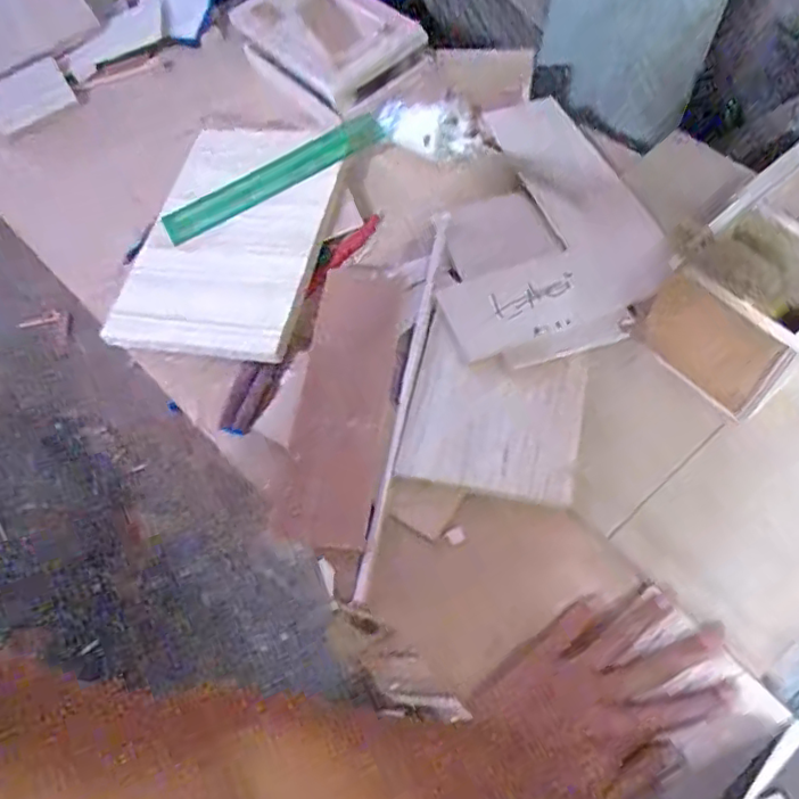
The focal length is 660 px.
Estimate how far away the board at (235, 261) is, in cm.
68.5
